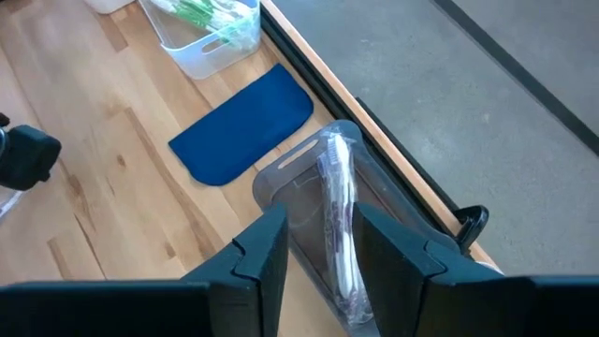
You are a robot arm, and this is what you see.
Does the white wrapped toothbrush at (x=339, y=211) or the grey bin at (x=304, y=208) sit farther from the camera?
The grey bin.
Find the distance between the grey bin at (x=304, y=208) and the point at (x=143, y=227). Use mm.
Approx. 209 mm.
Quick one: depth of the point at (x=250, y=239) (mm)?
Approx. 76 mm.
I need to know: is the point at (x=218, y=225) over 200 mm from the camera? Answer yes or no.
Yes.
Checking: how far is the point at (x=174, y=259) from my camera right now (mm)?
Approx. 379 mm.
